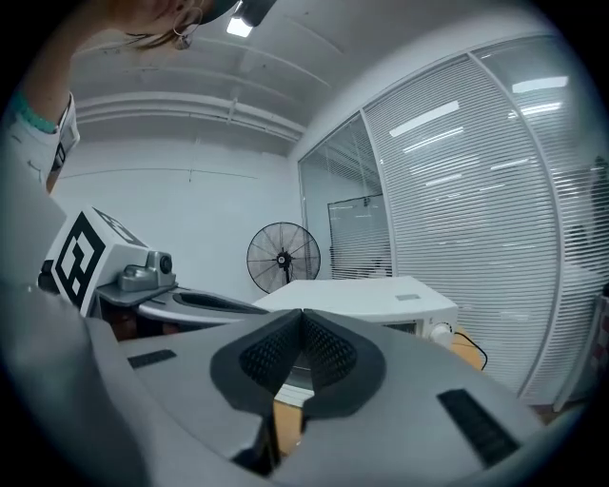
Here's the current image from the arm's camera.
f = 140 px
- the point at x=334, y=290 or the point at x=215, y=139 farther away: the point at x=215, y=139
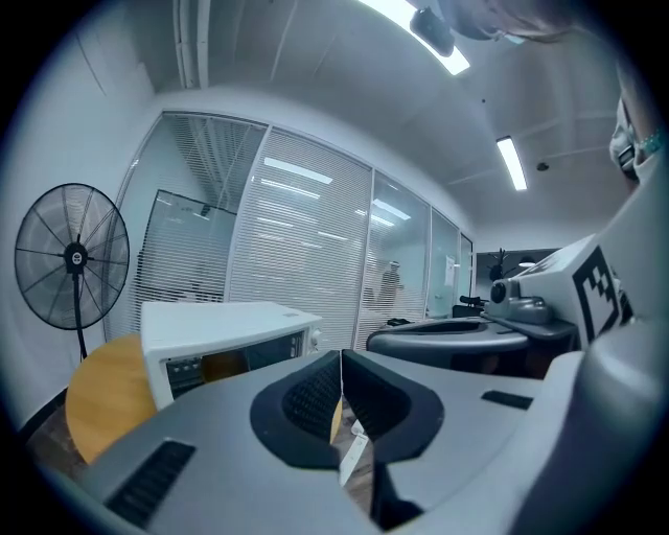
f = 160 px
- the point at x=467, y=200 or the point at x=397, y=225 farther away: the point at x=467, y=200
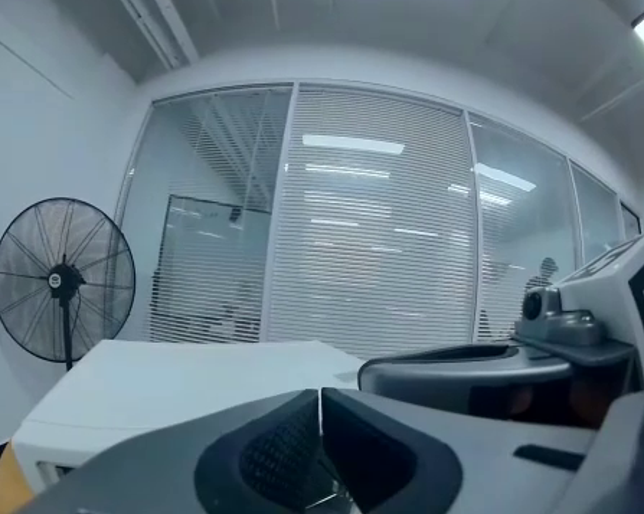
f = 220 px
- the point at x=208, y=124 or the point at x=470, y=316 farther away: the point at x=208, y=124
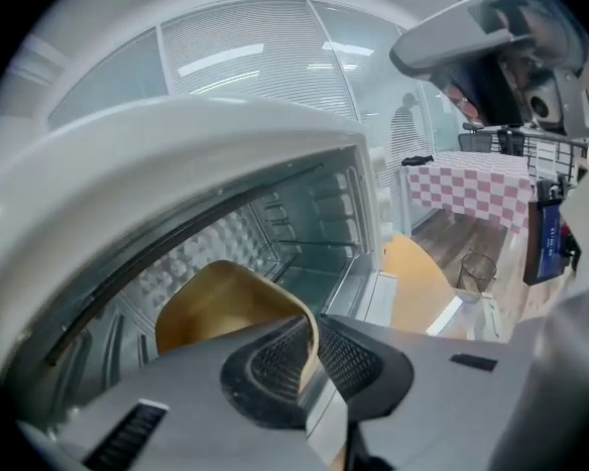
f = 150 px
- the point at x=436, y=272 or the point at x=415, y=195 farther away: the point at x=415, y=195
